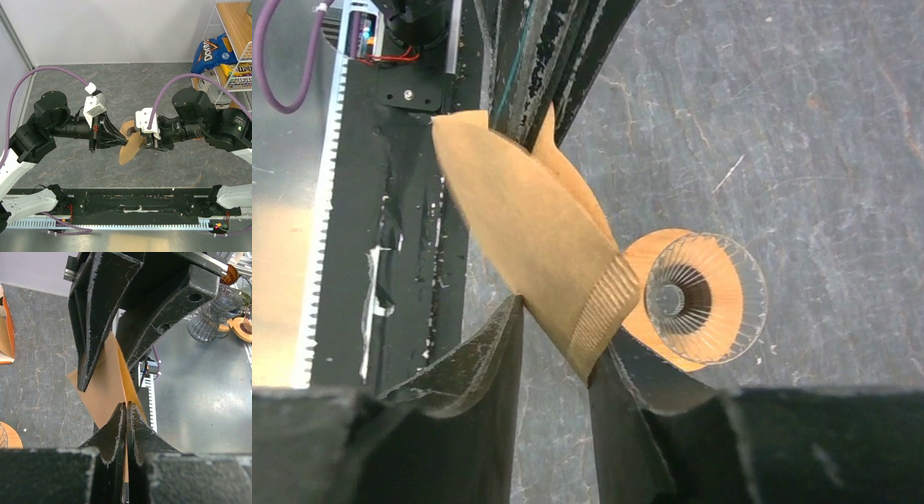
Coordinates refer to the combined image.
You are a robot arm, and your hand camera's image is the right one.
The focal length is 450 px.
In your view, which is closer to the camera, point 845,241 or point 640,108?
point 640,108

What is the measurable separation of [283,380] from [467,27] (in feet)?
1.43

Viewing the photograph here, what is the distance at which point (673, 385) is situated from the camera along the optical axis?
3.12 inches

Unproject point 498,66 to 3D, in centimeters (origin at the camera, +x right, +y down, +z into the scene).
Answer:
(-2.1, -4.2, 10.2)

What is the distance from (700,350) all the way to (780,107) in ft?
1.29

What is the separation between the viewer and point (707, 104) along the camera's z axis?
1.921 ft

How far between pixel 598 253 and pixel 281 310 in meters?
0.46

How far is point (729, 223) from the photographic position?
57.1 cm

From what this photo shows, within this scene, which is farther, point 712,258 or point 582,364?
point 712,258

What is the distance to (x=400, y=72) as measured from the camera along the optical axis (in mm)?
485

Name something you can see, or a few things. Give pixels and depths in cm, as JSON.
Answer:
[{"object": "dripper", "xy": [698, 299], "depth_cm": 39.3}]

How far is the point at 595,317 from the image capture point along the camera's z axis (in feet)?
0.36

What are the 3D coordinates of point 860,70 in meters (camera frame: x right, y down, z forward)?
(0.380, -0.255, 0.653)

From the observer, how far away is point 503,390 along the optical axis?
9.3 centimetres

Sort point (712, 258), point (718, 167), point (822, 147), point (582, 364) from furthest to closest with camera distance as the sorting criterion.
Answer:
1. point (822, 147)
2. point (718, 167)
3. point (712, 258)
4. point (582, 364)

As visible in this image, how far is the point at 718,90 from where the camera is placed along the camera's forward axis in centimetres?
59.3

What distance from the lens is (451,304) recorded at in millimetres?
481

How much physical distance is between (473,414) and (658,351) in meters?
0.32
